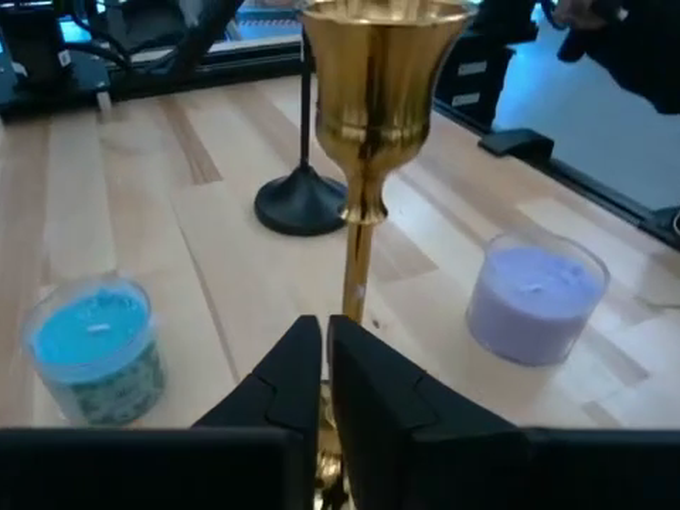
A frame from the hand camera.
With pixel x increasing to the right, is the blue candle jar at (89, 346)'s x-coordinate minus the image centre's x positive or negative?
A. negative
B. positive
A
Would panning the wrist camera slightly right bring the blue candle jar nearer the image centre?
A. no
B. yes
A
